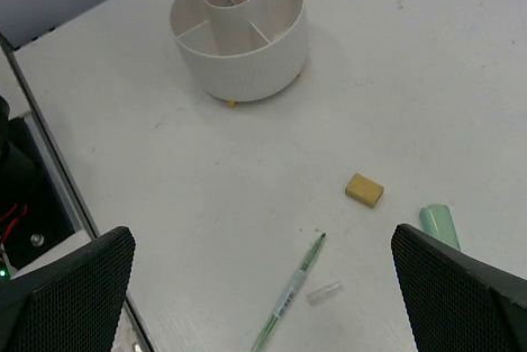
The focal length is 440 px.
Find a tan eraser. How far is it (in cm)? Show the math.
Location: (363, 189)
Endpoints: (348, 182), (379, 198)
Apparent size = √((379 - 348)² + (198 - 182)²) = 35 px
Real size ≈ 3.4 cm
Depth = focal length × real size / apparent size = 440 × 3.4 / 35 = 42.7 cm
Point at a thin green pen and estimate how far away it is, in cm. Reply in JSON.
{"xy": [298, 278], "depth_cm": 41.4}
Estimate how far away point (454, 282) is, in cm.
10.0
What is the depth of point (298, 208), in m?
0.451
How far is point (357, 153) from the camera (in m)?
0.471
